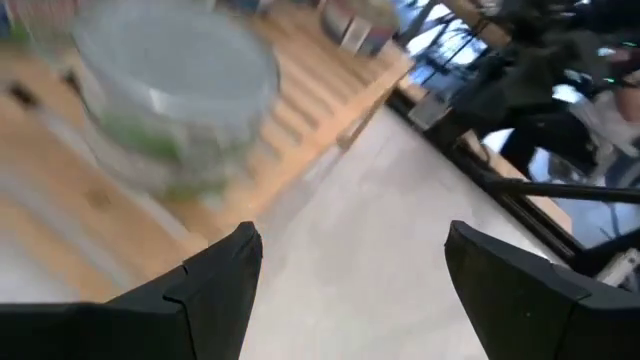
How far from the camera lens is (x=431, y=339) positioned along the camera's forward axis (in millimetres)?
397

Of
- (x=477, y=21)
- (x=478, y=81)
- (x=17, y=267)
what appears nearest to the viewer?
(x=17, y=267)

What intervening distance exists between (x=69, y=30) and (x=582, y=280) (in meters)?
0.269

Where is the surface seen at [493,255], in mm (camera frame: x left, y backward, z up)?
(-42, -79, -18)

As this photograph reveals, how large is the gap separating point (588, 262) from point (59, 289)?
80.5 centimetres

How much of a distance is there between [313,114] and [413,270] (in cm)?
28.4

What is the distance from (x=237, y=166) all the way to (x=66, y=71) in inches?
4.54

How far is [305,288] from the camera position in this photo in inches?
14.36

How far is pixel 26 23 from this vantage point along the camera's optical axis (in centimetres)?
17.4

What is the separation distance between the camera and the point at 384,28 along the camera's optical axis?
1.109 feet

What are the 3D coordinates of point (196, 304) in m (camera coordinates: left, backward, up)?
(0.025, -0.063, -0.024)

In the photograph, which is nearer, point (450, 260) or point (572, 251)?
point (450, 260)

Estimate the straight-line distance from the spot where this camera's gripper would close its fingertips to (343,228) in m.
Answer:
0.332

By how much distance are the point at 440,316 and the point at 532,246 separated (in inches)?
12.40

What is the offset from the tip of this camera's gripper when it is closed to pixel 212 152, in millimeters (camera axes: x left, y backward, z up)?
(62, -43, 34)

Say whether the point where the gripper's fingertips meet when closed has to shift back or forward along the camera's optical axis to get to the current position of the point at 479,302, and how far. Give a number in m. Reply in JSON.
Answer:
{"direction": "back", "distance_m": 0.024}

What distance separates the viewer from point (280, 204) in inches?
16.35

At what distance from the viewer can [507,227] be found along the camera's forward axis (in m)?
0.611

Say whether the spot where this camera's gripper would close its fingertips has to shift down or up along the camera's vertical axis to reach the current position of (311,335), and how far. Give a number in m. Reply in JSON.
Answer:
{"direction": "down", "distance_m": 0.140}

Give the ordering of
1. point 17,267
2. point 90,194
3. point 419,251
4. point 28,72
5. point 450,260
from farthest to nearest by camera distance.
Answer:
point 419,251
point 17,267
point 28,72
point 90,194
point 450,260

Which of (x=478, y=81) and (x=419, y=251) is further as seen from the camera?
(x=419, y=251)

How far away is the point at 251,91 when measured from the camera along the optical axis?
152 millimetres

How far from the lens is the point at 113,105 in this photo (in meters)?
0.128

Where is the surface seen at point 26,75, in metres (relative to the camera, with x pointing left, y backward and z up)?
(0.163, -0.176, 0.059)

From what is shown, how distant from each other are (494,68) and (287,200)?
0.311 metres

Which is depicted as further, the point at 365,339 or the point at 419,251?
the point at 419,251

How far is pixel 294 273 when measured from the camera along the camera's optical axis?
0.369 m
